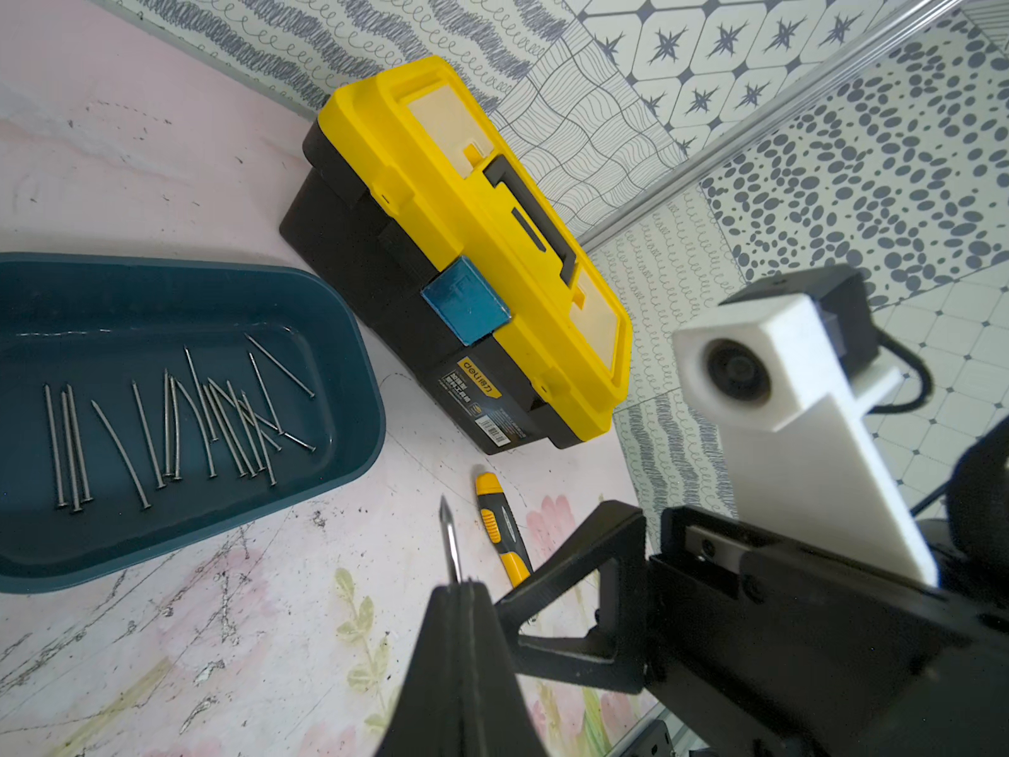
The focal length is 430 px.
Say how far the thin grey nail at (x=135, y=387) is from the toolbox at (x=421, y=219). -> Roughly 9.1 inches.
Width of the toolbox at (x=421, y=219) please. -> It measures about 8.6 inches.
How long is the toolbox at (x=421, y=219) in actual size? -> It measures roughly 13.5 inches.
